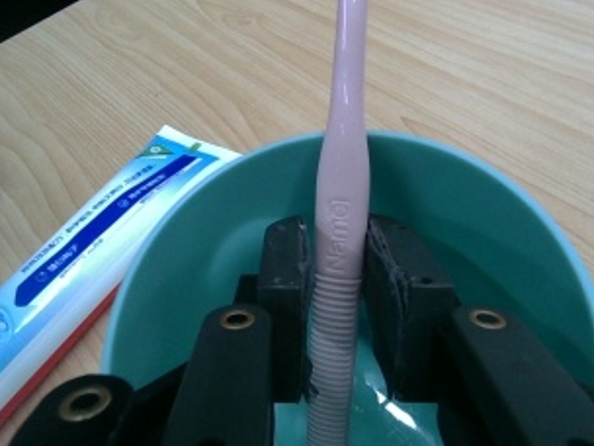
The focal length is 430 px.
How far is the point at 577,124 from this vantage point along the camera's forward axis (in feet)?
0.71

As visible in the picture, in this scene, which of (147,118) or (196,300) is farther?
(147,118)

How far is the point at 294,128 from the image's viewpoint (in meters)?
0.25

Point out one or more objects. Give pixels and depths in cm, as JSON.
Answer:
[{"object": "teal cup", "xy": [512, 212], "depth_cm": 8.7}]

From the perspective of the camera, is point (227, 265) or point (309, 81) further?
point (309, 81)

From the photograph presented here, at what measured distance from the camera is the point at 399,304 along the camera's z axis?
0.243 feet

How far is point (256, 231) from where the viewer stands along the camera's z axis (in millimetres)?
108

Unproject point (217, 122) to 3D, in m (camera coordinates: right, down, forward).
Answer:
(-0.048, -0.061, 0.260)

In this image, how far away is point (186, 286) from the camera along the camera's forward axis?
0.10m

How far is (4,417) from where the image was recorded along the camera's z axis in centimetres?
17.0

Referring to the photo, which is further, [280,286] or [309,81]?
[309,81]

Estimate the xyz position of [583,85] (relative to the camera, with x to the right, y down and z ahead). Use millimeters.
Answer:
(157, -76, 232)

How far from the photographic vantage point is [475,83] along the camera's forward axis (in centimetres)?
24.5

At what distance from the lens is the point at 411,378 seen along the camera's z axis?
7.6 centimetres

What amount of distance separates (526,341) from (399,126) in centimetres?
18.8

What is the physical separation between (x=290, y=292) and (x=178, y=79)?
0.26m

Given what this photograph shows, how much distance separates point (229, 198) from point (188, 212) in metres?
0.01

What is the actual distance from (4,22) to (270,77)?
1.147ft
